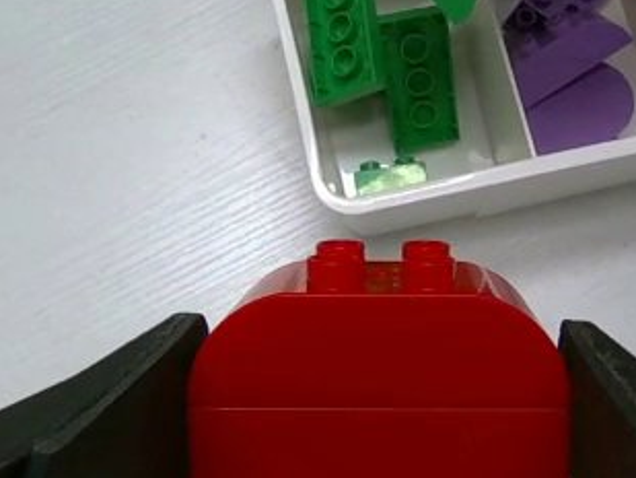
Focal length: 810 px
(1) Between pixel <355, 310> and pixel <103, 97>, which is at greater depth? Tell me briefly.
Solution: I think pixel <103, 97>.
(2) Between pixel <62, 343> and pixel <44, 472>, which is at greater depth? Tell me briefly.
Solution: I think pixel <62, 343>.
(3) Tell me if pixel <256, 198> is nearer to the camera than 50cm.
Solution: yes
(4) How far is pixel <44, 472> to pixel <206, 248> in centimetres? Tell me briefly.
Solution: Just about 30.5cm.
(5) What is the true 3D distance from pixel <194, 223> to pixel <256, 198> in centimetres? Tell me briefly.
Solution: Best guess: 3.1cm.
